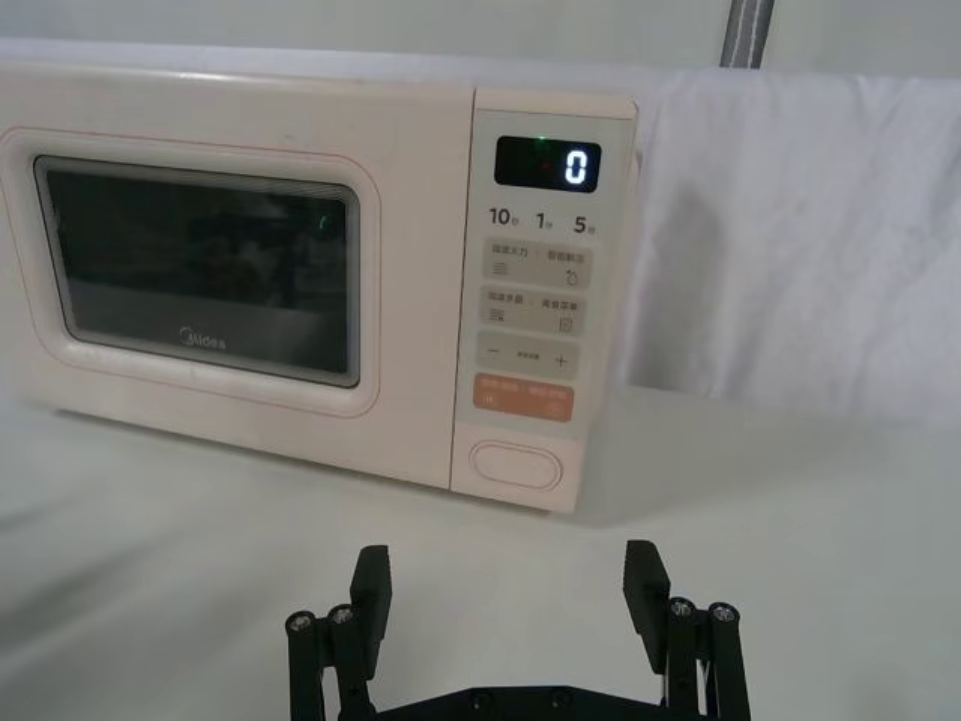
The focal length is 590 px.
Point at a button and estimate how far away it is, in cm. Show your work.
Position in the image: (512, 464)
Edges: (470, 456), (560, 473)
Size in the image = √((560 - 470)² + (473 - 456)²) = 92 px
Real size ≈ 5.5 cm
Distance = focal length × real size / size in the image = 590 × 5.5 / 92 = 35.3 cm
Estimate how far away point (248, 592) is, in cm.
30.5
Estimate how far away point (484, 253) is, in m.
0.315
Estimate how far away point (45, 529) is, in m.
0.335
